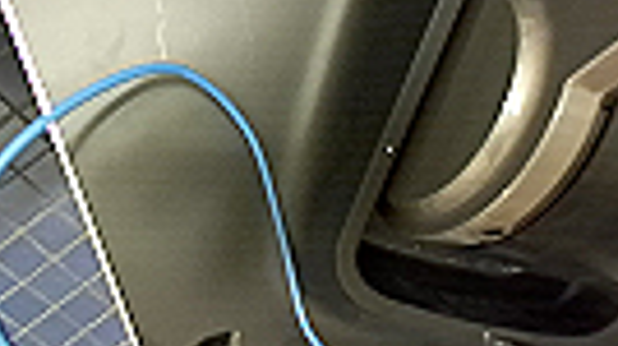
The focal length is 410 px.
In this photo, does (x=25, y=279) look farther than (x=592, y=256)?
Yes

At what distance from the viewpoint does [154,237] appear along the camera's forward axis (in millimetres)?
197

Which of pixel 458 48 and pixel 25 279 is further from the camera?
pixel 25 279

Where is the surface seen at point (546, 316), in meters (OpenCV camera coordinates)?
(0.154, 0.093, 0.271)

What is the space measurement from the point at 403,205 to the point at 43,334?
560 mm

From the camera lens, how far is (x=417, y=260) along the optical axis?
270mm

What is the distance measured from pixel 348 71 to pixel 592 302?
0.230 m

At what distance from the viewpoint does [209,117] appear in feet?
0.642

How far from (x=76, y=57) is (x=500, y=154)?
17.6 centimetres

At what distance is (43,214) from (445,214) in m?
0.494

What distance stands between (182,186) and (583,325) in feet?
0.861

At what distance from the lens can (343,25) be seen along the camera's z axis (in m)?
0.207

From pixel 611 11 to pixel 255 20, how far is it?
0.137 m

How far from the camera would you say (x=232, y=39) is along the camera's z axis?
0.196 metres

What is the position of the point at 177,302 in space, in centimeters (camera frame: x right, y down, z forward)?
(-6.7, 6.6, 20.5)

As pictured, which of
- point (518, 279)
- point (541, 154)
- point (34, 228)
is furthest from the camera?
point (34, 228)

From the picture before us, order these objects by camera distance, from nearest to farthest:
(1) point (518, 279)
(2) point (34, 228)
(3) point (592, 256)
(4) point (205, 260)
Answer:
(3) point (592, 256) < (4) point (205, 260) < (1) point (518, 279) < (2) point (34, 228)

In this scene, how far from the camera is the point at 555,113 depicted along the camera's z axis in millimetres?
140

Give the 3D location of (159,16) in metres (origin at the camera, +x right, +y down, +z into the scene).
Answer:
(-0.067, -0.070, 0.185)

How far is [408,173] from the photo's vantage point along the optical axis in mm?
191

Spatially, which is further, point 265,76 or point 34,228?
point 34,228

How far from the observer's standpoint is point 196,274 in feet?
0.674

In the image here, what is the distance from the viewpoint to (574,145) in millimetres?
142
